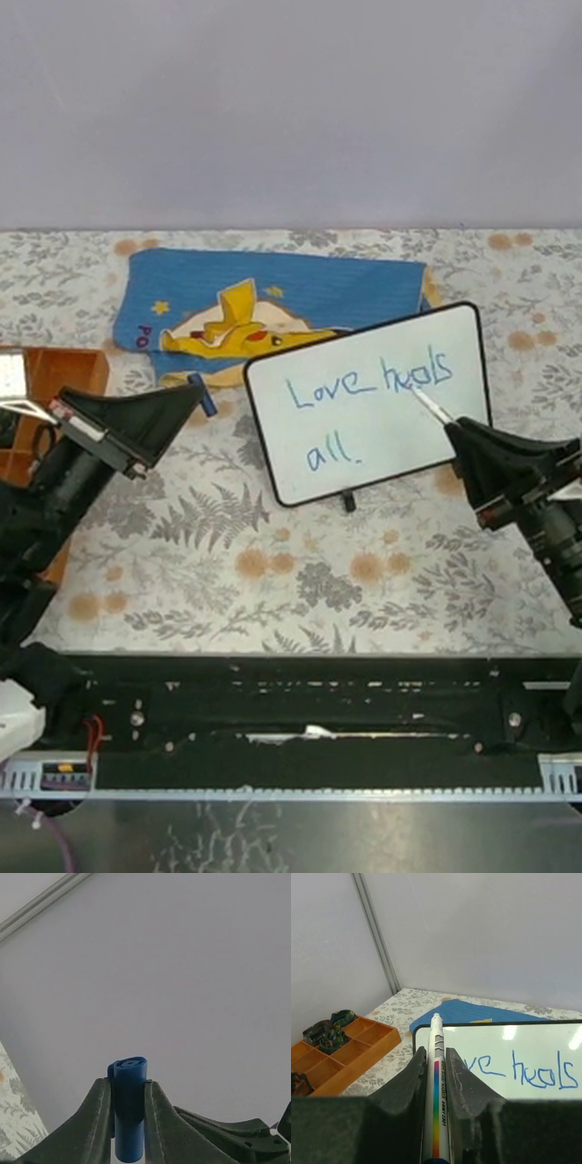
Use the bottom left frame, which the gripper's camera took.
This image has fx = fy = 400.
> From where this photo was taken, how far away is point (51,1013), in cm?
93.9 centimetres
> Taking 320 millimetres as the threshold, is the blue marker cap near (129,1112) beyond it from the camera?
No
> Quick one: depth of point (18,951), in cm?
97.7 centimetres
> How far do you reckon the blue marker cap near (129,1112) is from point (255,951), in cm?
78.1 centimetres
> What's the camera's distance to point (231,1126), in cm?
40.7 centimetres
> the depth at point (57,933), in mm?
962 millimetres
